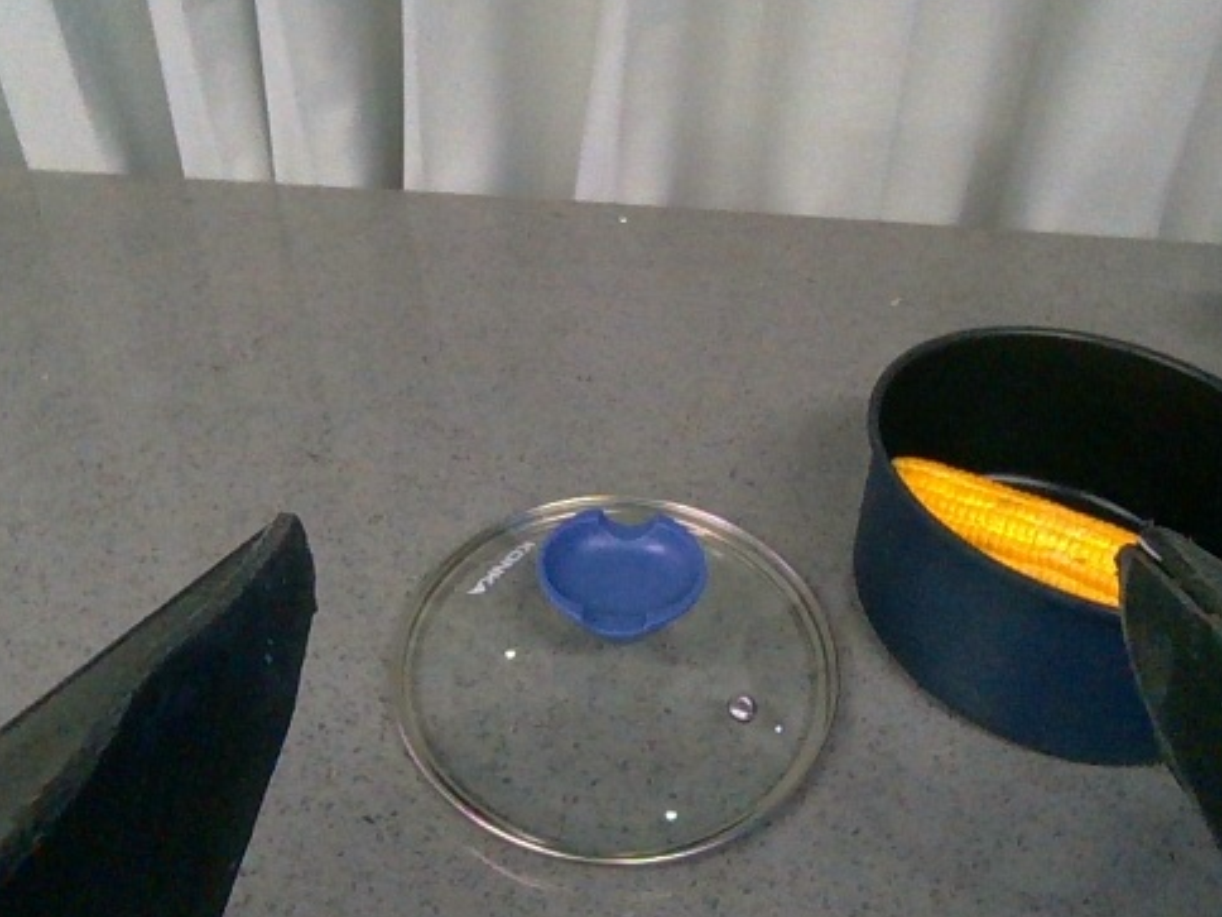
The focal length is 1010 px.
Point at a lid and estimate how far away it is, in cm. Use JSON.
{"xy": [612, 698], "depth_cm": 37.4}
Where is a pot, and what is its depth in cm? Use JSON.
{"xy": [1117, 430], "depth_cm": 44.9}
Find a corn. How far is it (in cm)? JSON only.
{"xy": [1033, 534], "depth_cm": 36.5}
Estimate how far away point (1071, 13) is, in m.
0.66
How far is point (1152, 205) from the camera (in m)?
0.71
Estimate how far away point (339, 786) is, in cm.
34.0
